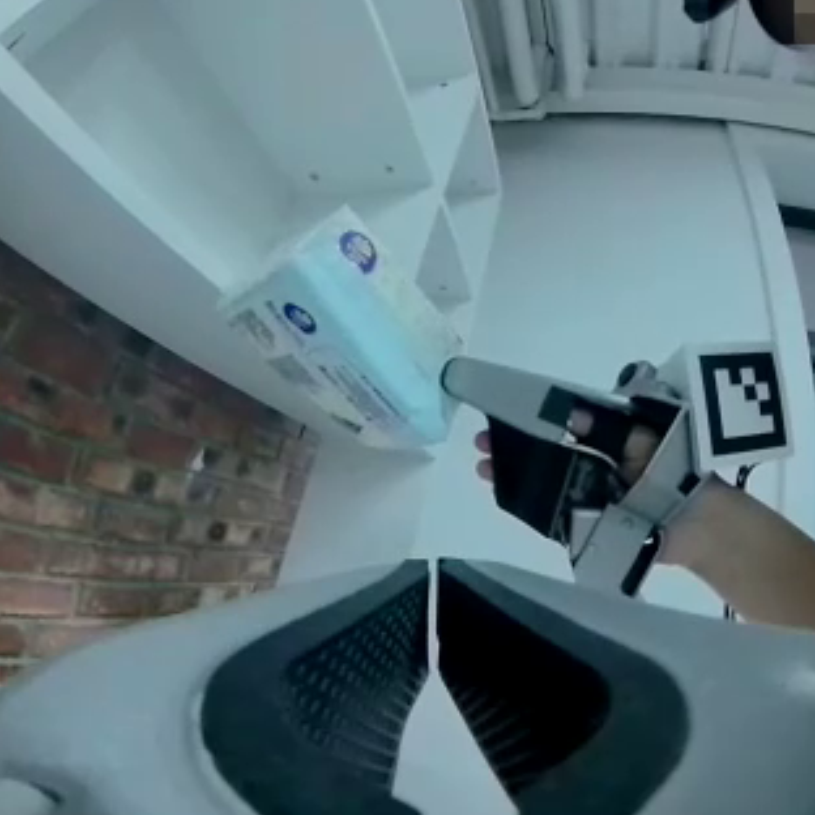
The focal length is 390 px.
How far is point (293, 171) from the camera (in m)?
0.55
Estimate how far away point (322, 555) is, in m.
0.67
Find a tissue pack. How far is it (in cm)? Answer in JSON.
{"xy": [338, 319], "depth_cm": 17.4}
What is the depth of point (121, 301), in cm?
30.7
